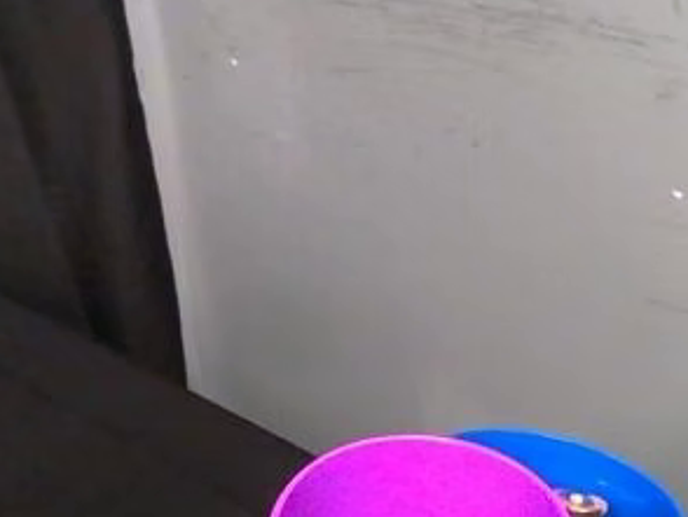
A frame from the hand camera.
The distance from the camera to the surface at (211, 24) comes out to 81.1 cm.
The distance from the camera to the surface at (574, 134) comes out to 63.5 cm.
The distance from the camera to the surface at (651, 54) comes out to 57.4 cm.
The distance from the camera to the surface at (249, 153) comes out to 86.1 cm.
The distance from the camera to the surface at (609, 366) comes out to 71.2 cm.
The distance from the camera to the surface at (242, 331) comes out to 100.9 cm.
From the look of it, the surface at (139, 274) is 94.0 cm from the camera.
The straight-line distance between the surface at (609, 366) and the surface at (139, 274) is 47.7 cm.
